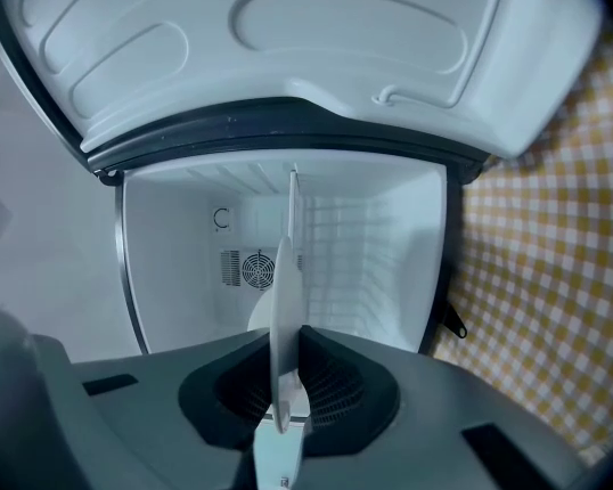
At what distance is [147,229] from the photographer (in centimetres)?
20.8

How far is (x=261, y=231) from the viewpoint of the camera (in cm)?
37.7

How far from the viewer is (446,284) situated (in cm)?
18.1

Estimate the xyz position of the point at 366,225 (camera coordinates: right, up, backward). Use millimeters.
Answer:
(134, 44, -376)

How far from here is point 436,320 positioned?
0.189 metres

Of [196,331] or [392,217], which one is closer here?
[392,217]

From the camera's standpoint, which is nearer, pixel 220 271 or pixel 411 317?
pixel 411 317

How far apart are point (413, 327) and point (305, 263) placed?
24.5 centimetres

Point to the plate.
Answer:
[283, 341]

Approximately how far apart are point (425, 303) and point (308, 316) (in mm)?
278

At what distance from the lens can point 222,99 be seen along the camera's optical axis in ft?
0.280

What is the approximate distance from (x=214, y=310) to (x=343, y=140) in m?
0.466

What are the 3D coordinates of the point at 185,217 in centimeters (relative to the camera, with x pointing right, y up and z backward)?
(-23.9, 5.5, -29.2)

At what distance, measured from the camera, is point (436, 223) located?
17.6 cm

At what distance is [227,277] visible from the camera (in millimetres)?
393

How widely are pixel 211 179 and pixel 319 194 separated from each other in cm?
20.3

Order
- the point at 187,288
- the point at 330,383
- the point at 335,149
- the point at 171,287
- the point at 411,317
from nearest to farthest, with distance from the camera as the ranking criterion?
the point at 330,383 < the point at 335,149 < the point at 411,317 < the point at 171,287 < the point at 187,288

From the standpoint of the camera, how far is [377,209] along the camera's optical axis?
332 mm
